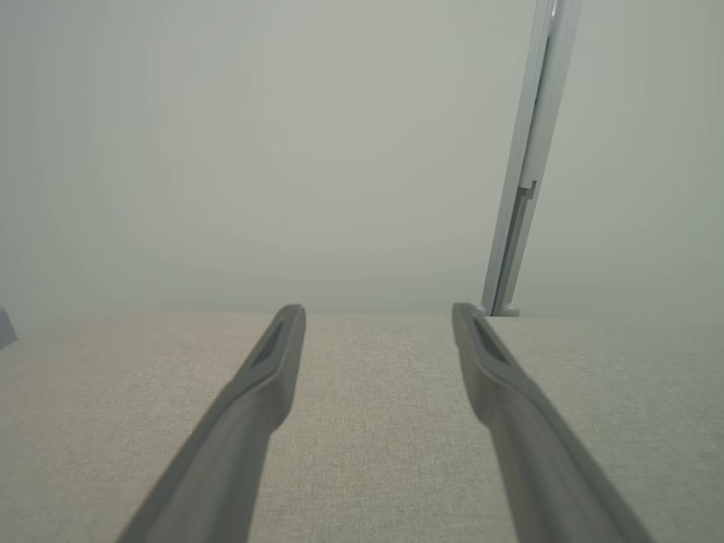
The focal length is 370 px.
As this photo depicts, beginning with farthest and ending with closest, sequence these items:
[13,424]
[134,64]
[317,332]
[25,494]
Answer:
[134,64] > [317,332] > [13,424] > [25,494]

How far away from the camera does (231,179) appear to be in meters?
0.643

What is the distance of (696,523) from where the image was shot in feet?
0.647

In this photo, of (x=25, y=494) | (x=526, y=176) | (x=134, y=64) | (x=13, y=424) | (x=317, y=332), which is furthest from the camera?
(x=526, y=176)

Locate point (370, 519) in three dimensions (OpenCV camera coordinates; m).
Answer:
(0.005, 0.142, 0.204)

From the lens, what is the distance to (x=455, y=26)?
578 millimetres

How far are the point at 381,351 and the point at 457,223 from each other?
403 mm

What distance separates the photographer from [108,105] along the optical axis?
1.936 ft

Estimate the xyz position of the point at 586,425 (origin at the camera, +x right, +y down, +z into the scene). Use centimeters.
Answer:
(17.4, 12.0, 26.9)

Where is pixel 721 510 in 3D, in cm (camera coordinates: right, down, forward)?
(22.8, 15.2, 20.4)

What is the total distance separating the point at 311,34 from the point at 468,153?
313 mm

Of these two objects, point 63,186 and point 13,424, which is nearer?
point 13,424

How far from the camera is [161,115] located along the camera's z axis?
0.601 m

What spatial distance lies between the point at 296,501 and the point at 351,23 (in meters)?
0.624

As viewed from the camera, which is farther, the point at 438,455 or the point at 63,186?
the point at 63,186

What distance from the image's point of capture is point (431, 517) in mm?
204

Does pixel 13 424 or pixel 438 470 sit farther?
pixel 13 424

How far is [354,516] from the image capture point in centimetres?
20.6

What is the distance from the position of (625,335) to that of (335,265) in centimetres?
47.5

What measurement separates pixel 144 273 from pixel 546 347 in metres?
0.673

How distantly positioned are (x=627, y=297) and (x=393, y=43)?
0.694 m

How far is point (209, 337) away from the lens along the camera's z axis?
0.393m

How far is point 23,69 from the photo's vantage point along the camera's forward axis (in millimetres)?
561
